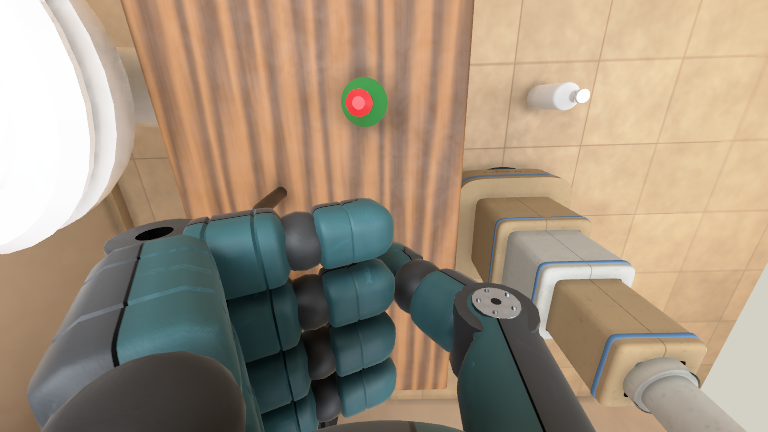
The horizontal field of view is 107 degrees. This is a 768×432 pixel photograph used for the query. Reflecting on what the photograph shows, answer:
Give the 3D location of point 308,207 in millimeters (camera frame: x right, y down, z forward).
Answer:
(-162, -18, 615)

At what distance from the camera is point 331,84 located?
52.6 centimetres

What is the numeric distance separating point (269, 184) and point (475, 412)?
59.1 centimetres

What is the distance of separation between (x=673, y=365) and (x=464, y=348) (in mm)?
750

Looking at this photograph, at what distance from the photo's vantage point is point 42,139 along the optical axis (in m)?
0.42

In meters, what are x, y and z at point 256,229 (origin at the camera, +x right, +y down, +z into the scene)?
(-0.041, 0.004, 0.092)

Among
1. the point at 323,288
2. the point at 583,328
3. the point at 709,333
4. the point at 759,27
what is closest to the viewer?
the point at 323,288

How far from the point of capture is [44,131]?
1.373 feet

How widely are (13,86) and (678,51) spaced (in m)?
2.02

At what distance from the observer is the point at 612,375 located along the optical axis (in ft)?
2.00

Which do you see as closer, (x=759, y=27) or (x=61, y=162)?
(x=61, y=162)

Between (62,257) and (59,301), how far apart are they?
0.603 ft

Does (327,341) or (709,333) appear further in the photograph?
(709,333)

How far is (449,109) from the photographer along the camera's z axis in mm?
541

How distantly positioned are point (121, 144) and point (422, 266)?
25.53 inches

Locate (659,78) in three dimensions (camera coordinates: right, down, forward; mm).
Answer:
(1210, -604, 1260)

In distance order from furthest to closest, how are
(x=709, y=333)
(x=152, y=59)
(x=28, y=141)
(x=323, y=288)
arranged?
1. (x=709, y=333)
2. (x=152, y=59)
3. (x=28, y=141)
4. (x=323, y=288)

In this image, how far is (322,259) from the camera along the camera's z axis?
10.5 cm

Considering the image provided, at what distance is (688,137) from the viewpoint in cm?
135.1

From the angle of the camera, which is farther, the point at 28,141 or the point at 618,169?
the point at 618,169

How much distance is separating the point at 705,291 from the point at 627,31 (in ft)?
5.11

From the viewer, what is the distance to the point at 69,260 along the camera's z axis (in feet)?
4.10

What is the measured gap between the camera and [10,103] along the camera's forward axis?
1.327 feet
